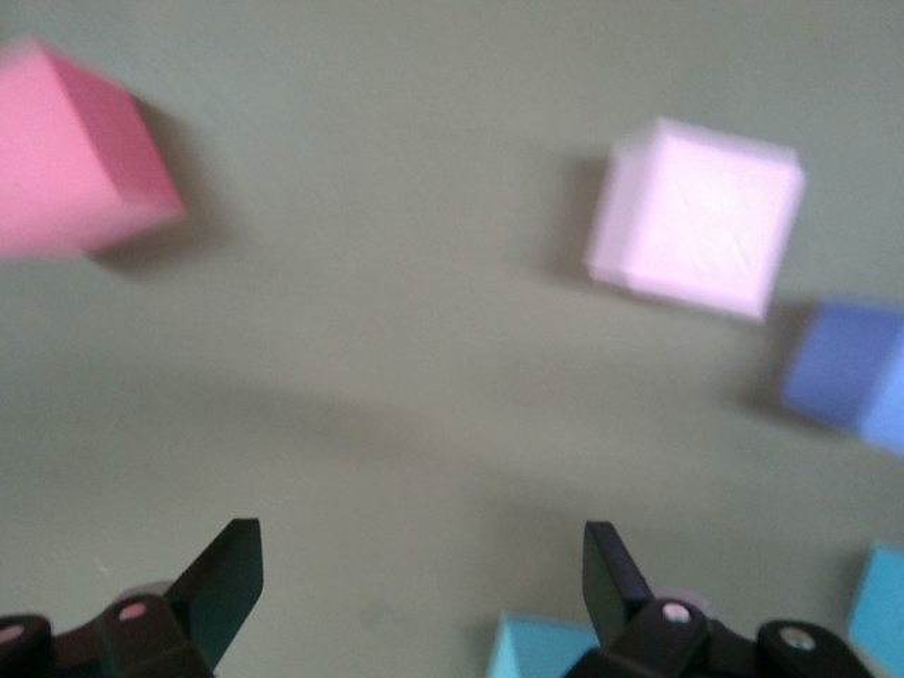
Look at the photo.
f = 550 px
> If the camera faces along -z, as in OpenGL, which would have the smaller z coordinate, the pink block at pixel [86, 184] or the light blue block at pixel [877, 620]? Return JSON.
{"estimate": "the light blue block"}
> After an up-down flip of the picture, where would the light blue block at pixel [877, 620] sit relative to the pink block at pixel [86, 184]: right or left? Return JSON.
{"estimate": "right"}
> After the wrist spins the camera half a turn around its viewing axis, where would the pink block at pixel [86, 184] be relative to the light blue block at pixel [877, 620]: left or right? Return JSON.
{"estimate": "right"}
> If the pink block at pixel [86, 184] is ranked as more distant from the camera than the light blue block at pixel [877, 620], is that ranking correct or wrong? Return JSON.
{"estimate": "wrong"}
